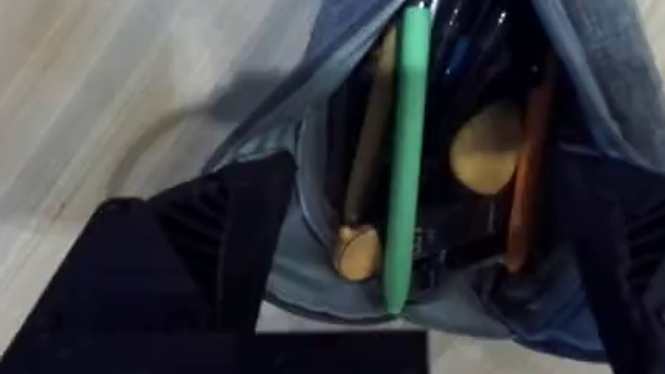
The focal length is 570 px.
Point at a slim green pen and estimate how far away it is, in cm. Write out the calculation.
Position in the image: (414, 41)
Opposite edges: (396, 313), (417, 6)
Size in pixels = √((417 − 396)² + (313 − 6)²) = 308 px
Real size ≈ 11.9 cm
Distance from the camera = focal length × real size / size in pixels = 570 × 11.9 / 308 = 22.0 cm
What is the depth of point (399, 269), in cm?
21.6
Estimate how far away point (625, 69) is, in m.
0.190
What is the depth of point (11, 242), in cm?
25.6
